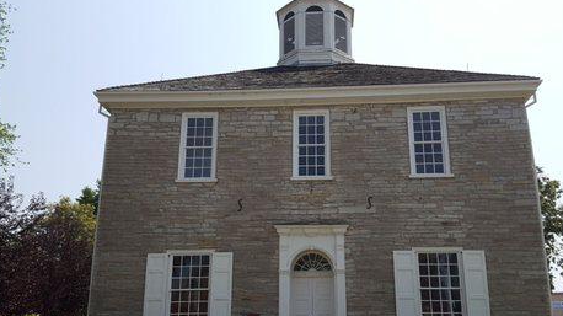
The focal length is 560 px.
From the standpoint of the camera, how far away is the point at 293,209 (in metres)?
14.4

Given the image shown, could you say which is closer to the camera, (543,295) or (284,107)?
(543,295)

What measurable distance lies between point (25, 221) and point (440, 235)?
1782 cm

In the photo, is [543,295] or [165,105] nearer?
[543,295]

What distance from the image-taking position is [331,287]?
14.0 meters

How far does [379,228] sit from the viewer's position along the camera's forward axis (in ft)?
46.0

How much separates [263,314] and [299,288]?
3.66ft

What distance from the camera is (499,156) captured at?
564 inches

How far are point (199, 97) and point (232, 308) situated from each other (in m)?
5.67

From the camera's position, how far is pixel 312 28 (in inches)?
800

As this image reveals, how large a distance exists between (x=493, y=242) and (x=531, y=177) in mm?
2011

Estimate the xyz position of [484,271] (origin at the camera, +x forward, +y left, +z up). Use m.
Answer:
(13.42, -4.96, -2.75)

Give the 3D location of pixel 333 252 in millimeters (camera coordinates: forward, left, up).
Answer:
(13925, -1308, -2368)

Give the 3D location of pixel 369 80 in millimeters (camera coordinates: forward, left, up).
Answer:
(15761, -2478, 2181)

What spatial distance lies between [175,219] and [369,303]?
537 centimetres

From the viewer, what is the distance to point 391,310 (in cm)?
1343

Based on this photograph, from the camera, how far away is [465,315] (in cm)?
1329

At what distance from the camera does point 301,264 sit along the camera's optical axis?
1433cm

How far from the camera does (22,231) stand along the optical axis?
23.4m

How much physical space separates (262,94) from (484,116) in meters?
5.97
